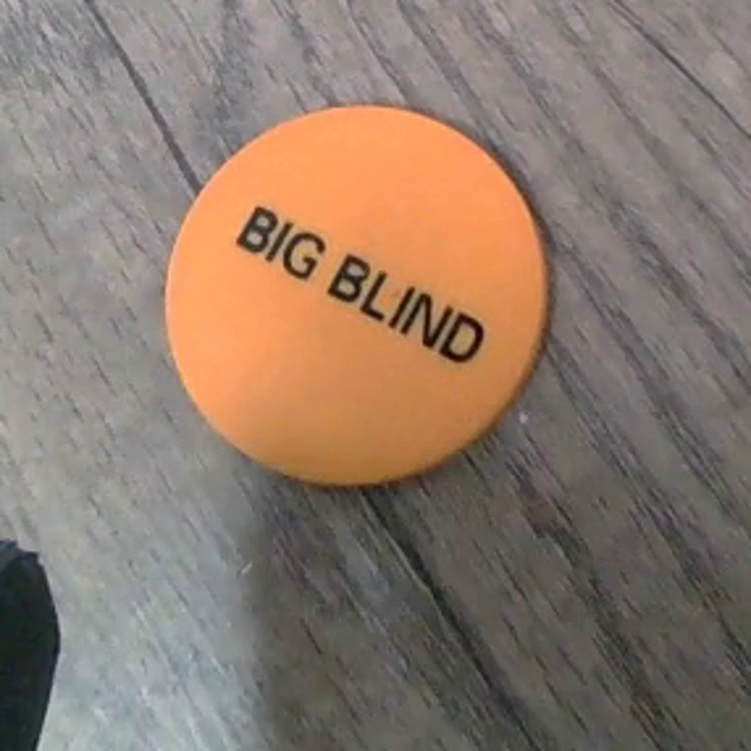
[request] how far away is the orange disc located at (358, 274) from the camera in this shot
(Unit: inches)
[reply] ~5.1 in
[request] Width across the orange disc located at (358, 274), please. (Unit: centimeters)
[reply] ~4.9 cm
